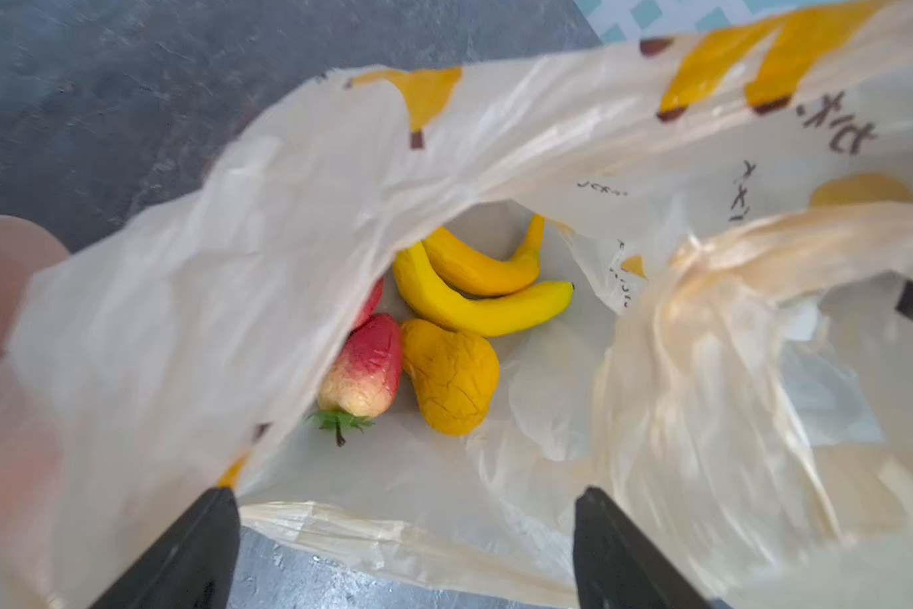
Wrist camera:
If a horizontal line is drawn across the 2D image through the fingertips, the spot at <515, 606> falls below it.
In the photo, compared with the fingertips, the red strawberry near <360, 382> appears higher.
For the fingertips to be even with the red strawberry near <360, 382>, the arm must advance 5.8 inches.
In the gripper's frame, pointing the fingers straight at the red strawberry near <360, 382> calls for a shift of 0.9 inches left and 3.6 inches down.
